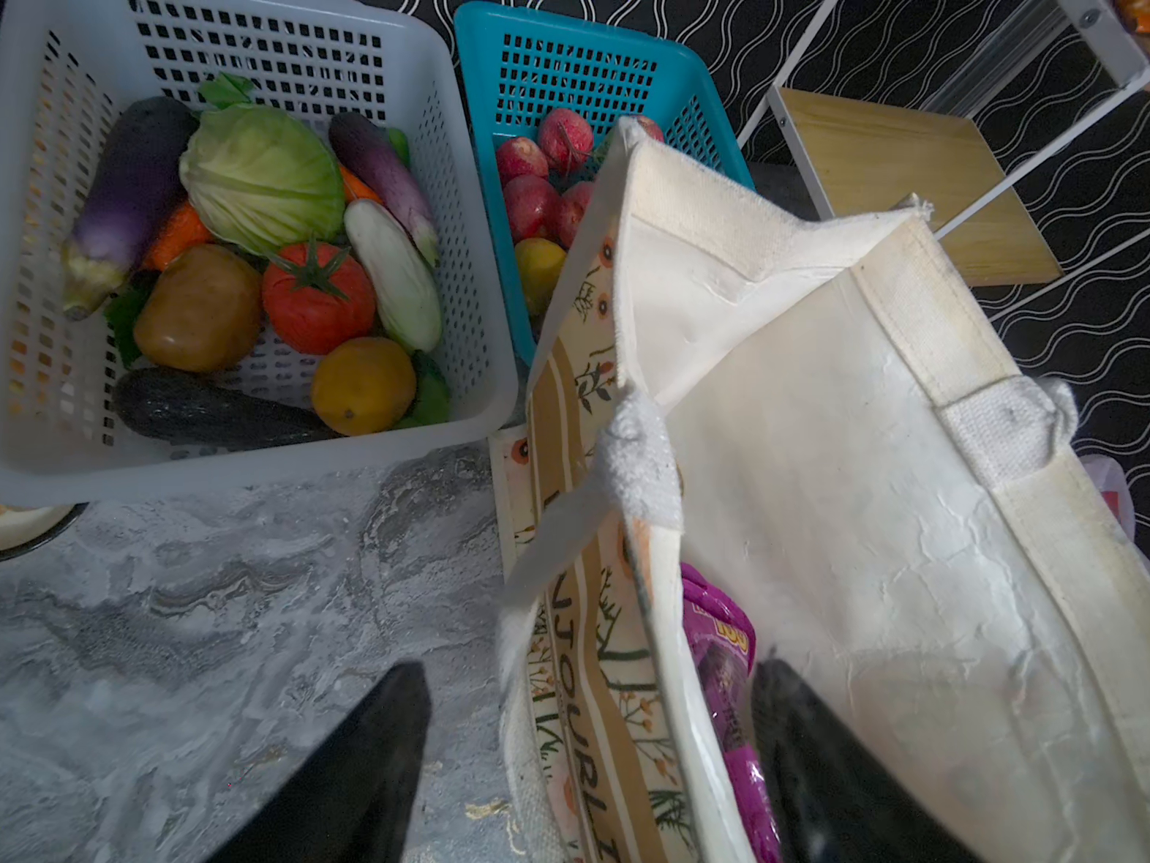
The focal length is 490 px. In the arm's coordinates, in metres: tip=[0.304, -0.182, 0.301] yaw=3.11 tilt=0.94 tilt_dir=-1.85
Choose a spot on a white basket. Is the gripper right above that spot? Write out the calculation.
White basket: pixel (208, 472)
Where the gripper would land: (456, 670)
Error right in the picture ≈ -0.140 m
Error up in the picture ≈ 0.087 m
Picture right, in the arm's axes = (cos(yaw), sin(yaw)) = (cos(3.11), sin(3.11)) = (-1.000, 0.032)
Picture up, in the arm's axes = (-sin(yaw), cos(yaw)) = (-0.032, -1.000)
Move = error right × picture right + error up × picture up = -0.140 × (-1.000, 0.032) + 0.087 × (-0.032, -1.000) = (0.137, -0.091) m
New position = tip + move = (0.304, -0.182) + (0.137, -0.091) = (0.441, -0.273) m
Length of the move = √(0.137² + (-0.091)²) = 0.164 m
Lined up (within 0.02 m)? 0.164 ≥ 0.02, so no
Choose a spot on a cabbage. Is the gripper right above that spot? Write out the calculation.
Cabbage: pixel (260, 178)
Where the gripper would land: (456, 670)
Error right in the picture ≈ -0.166 m
Error up in the picture ≈ 0.279 m
Picture right, in the arm's axes = (cos(yaw), sin(yaw)) = (cos(3.11), sin(3.11)) = (-1.000, 0.032)
Picture up, in the arm's axes = (-sin(yaw), cos(yaw)) = (-0.032, -1.000)
Move = error right × picture right + error up × picture up = -0.166 × (-1.000, 0.032) + 0.279 × (-0.032, -1.000) = (0.157, -0.284) m
New position = tip + move = (0.304, -0.182) + (0.157, -0.284) = (0.461, -0.466) m
Length of the move = √(0.157² + (-0.284)²) = 0.325 m
Lined up (within 0.02 m)? 0.325 ≥ 0.02, so no
